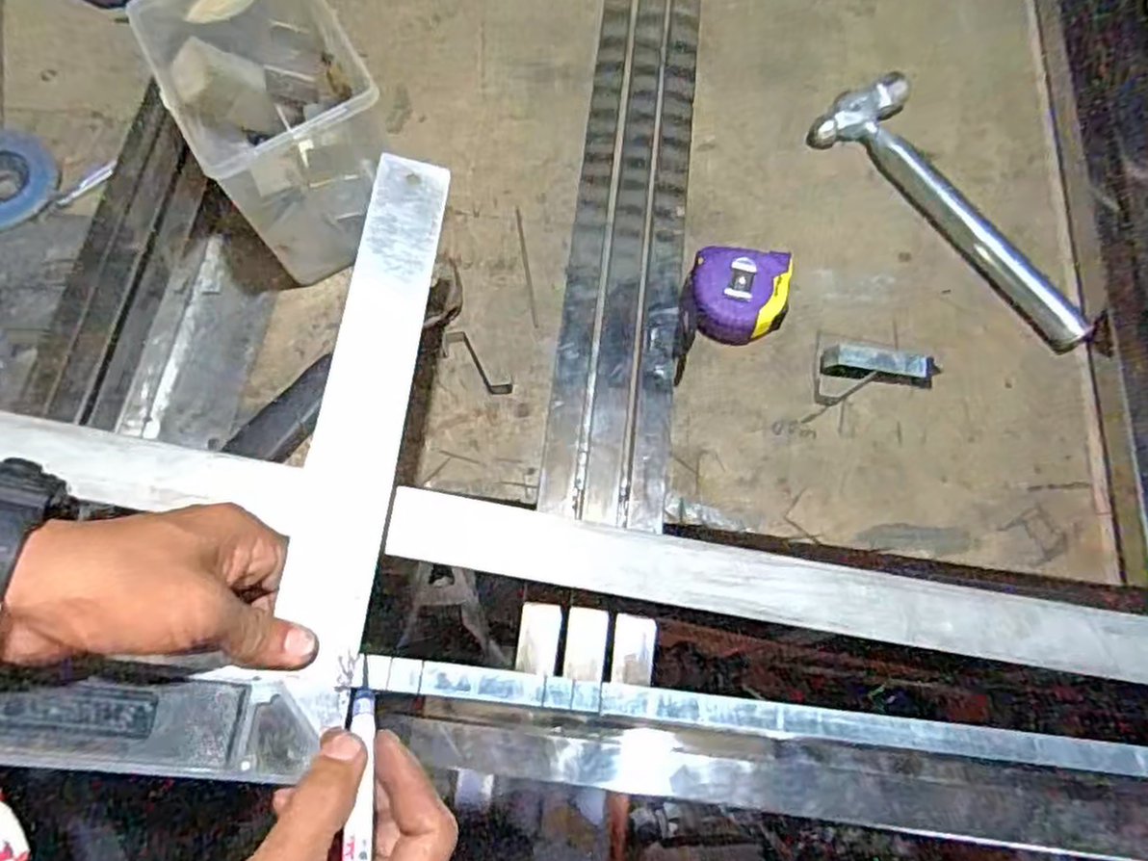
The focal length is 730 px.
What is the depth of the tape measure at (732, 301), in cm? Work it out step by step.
Edges: (683, 295), (789, 295)
True size across the line of sight ~ 8.1 cm
Size in pixels = 789 - 683 = 106 px
Distance from the camera = focal length * true size / size in pixels = 730 * 8.1 / 106 = 55.8 cm
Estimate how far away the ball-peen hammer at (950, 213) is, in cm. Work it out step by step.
Edges: (828, 110), (1093, 332)
True size across the line of sight ~ 27.2 cm
Size in pixels = sqrt((1093 - 828)**2 + (332 - 110)**2) = 346 px
Distance from the camera = focal length * true size / size in pixels = 730 * 27.2 / 346 = 57.4 cm
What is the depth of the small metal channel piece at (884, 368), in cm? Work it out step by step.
Edges: (819, 358), (937, 371)
True size across the line of sight ~ 8.8 cm
Size in pixels = sqrt((937 - 819)**2 + (371 - 358)**2) = 119 px
Distance from the camera = focal length * true size / size in pixels = 730 * 8.8 / 119 = 54.0 cm
